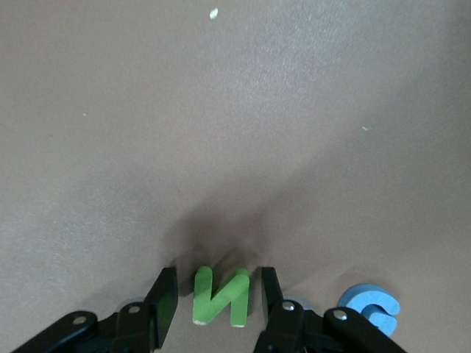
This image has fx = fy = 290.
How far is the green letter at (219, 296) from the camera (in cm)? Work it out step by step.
Physical size ~ 2.9 cm
Opposite edges: (194, 295), (248, 298)
Size in the image = sqrt((248 - 194)**2 + (298 - 295)**2) = 54 px
Depth = focal length * physical size / size in the image = 290 * 2.9 / 54 = 15.6 cm
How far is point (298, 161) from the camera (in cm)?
15.3
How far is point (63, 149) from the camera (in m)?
0.15
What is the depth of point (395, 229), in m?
0.16
